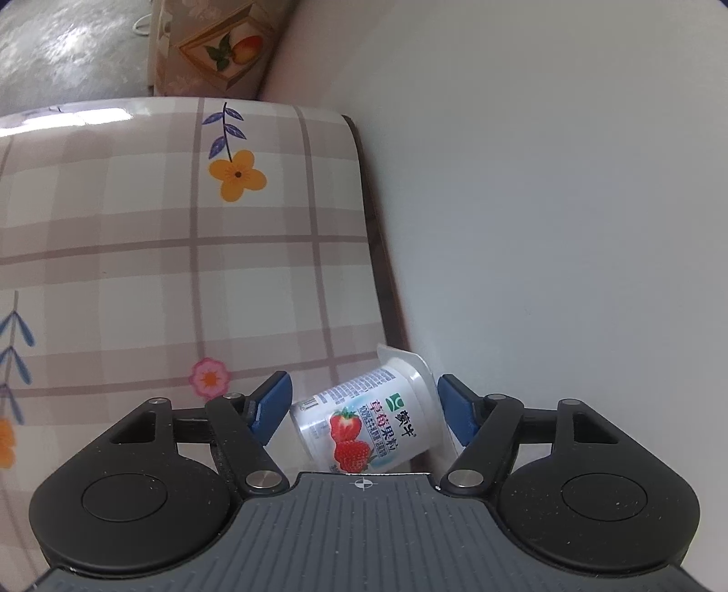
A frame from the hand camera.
Distance of the checked tablecloth near (159,255) from the lens?
14.3 cm.
Distance of the wall near (546,205) from the lens?
13.2 cm.
Distance of the point at (635,245) from the lens?
9.8 cm.
Distance of the point at (205,424) from the lens?
8.3 cm.
Distance of the point at (315,387) from the lens?
16.7 cm.
Distance of the point at (501,349) from the lens?
16.2 cm.
More than 30 cm between the camera and the point at (449,399)? Reply YES or NO.
NO.
How much distance lies between the checked tablecloth near (159,255) and the wall near (546,205), point to point?
18.1 cm.
